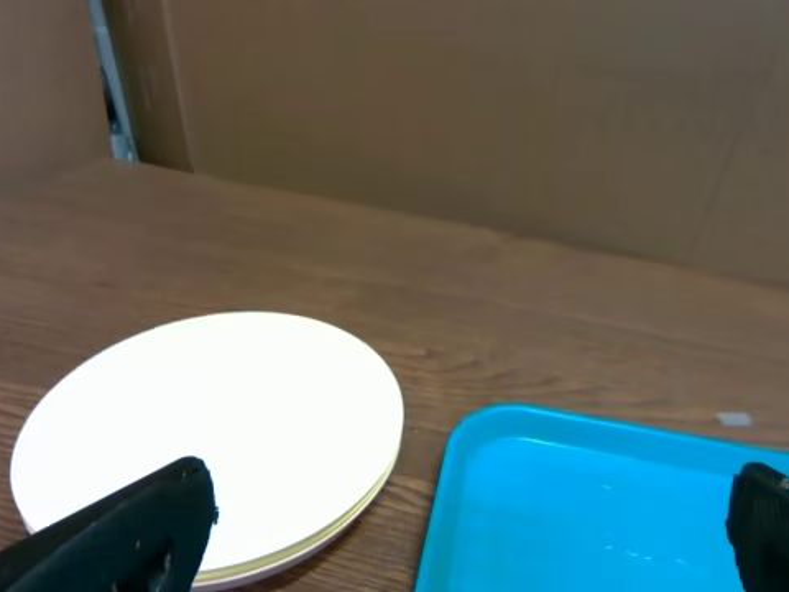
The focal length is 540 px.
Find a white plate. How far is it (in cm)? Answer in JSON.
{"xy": [257, 392], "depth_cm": 33.4}
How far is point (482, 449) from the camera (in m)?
0.321
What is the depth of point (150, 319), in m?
0.388
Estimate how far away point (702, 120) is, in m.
0.527
